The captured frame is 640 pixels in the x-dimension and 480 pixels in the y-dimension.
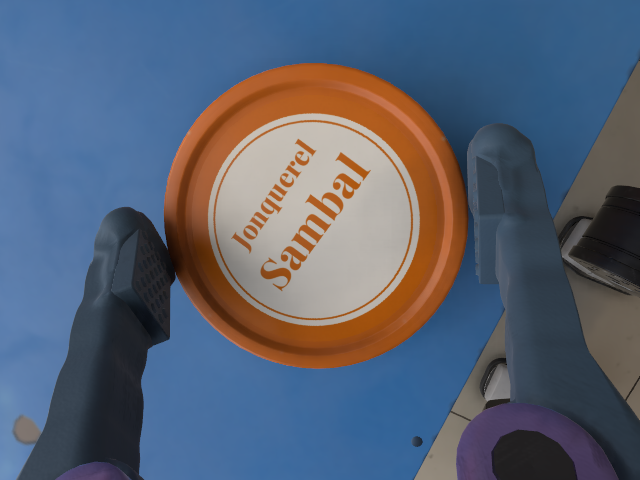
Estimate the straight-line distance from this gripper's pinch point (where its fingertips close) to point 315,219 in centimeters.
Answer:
0.5

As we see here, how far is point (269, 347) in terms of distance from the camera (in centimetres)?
14.0

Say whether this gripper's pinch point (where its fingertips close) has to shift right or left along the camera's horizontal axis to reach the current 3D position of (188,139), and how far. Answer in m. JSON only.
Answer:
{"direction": "left", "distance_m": 0.038}

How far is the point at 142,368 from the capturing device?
0.105 metres

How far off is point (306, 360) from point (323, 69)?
9.2cm

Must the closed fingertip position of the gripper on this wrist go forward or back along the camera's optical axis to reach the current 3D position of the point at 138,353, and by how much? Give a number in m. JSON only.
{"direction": "back", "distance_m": 0.031}

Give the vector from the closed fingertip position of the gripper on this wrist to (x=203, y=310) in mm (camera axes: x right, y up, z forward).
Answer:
(-35, -35, 6)

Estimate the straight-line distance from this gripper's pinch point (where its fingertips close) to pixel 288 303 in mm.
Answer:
33

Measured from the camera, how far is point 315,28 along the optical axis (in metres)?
0.186

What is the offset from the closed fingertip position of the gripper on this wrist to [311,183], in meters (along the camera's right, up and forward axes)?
(0.001, 0.007, -0.003)

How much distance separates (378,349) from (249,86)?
9.3cm

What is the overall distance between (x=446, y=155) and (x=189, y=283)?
0.301ft

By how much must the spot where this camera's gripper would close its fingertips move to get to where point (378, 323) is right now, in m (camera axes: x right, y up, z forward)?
(0.023, -0.038, 0.002)

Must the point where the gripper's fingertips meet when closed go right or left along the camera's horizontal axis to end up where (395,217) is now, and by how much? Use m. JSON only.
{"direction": "right", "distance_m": 0.027}

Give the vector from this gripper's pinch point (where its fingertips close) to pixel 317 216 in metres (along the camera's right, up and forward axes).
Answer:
(0.003, -0.004, -0.001)

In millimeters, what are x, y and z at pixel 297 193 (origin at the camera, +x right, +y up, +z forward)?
(-7, 15, 134)

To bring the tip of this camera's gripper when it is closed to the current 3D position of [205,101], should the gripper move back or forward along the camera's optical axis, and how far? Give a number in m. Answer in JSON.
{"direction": "forward", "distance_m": 0.061}

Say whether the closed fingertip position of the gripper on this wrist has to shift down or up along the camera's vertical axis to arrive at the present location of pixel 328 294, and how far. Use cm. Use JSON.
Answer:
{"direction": "down", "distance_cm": 2.9}

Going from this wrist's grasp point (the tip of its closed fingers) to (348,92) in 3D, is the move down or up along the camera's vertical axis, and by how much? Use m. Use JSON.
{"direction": "up", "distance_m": 0.034}

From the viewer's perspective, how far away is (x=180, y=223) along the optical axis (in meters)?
0.138
